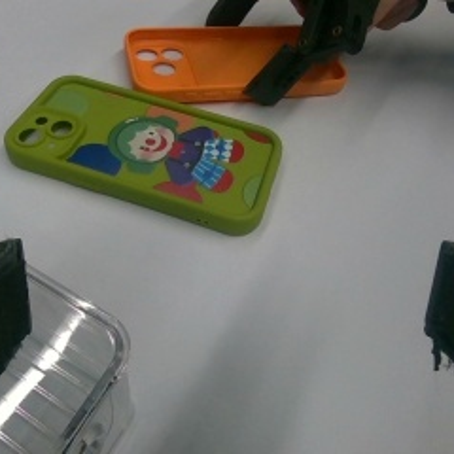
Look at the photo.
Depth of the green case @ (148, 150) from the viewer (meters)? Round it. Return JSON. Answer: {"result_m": 0.23}
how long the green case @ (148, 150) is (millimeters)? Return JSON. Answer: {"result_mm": 149}
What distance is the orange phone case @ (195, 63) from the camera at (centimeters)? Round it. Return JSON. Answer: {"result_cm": 30}
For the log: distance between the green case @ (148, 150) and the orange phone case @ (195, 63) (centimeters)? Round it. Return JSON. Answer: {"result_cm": 10}
